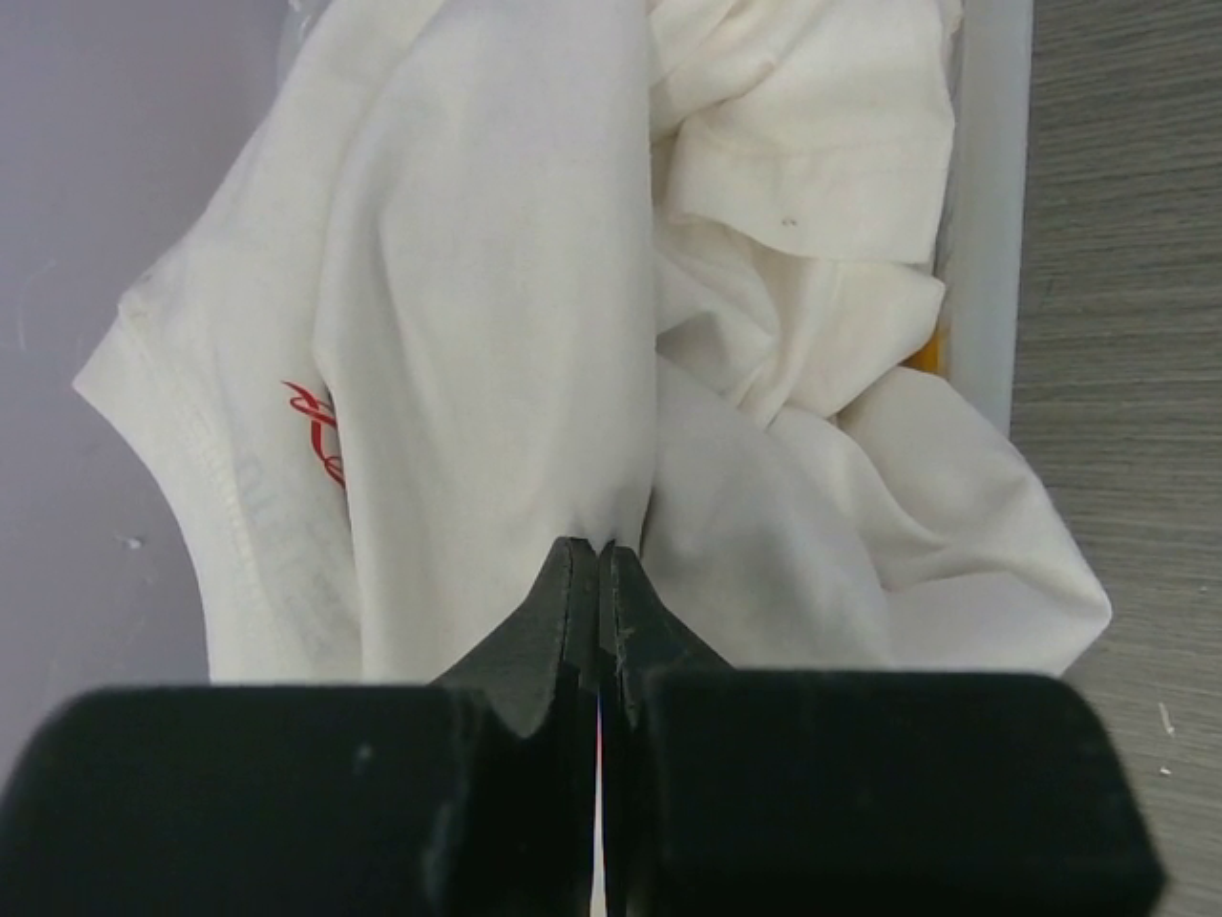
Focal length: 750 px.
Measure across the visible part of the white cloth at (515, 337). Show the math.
Real size ≈ 20.6 cm
Opposite edges: (101, 344), (928, 331)
Size in the image = √((928 - 101)² + (344 - 331)²) = 827 px
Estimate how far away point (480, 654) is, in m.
0.087
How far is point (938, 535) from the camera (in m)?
0.149
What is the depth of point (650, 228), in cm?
14.5
